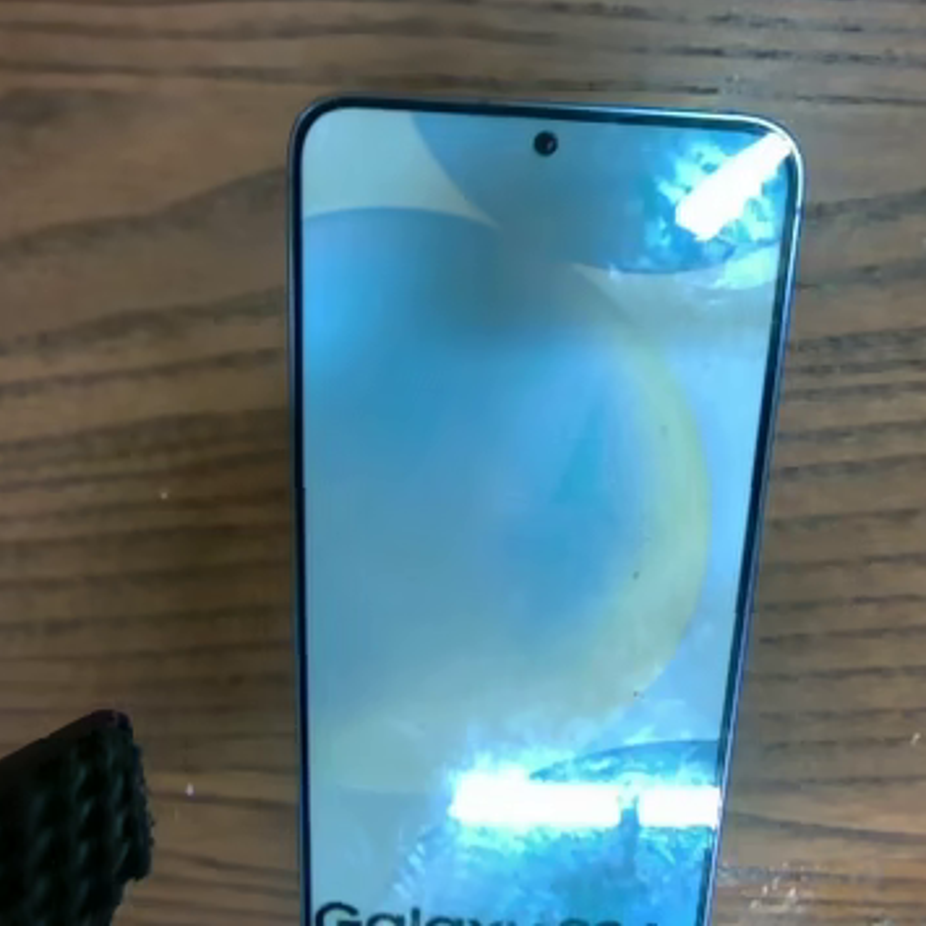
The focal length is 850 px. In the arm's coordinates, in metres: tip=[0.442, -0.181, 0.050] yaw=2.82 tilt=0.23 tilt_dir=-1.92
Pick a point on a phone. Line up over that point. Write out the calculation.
Phone: pixel (541, 246)
Spot straight below the gripper: (545, 604)
Gap right in the image ≈ -0.001 m
Gap up in the image ≈ 0.057 m
Image right, in the arm's axes = (cos(yaw), sin(yaw)) = (cos(2.82), sin(2.82)) = (-0.949, 0.316)
Image up, in the arm's axes = (-sin(yaw), cos(yaw)) = (-0.316, -0.949)
Move = gap right × image right + gap up × image up = -0.001 × (-0.949, 0.316) + 0.057 × (-0.316, -0.949) = (-0.017, -0.054) m
Goal = tip + move = (0.442, -0.181) + (-0.017, -0.054) = (0.425, -0.235) m
Distance to move = √((-0.017)² + (-0.054)²) = 0.057 m
Already lined up (within 0.02 m)? 0.057 ≥ 0.02, so no
